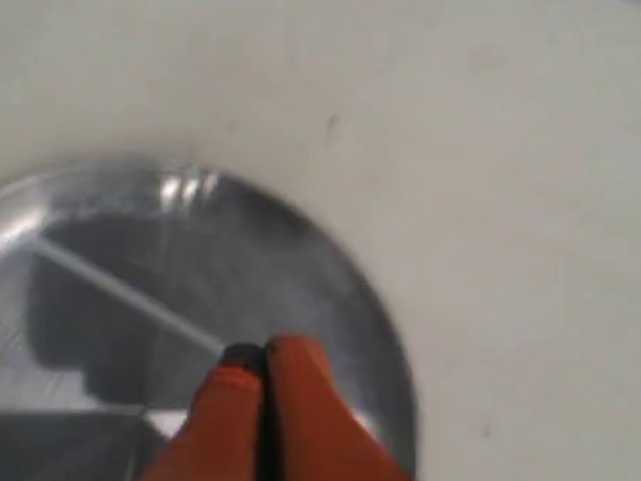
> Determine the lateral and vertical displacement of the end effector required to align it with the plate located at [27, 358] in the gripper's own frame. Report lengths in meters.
Shift 0.109 m to the left and 0.108 m down.
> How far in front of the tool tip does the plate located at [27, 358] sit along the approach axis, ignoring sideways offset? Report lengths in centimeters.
18.9 cm more.
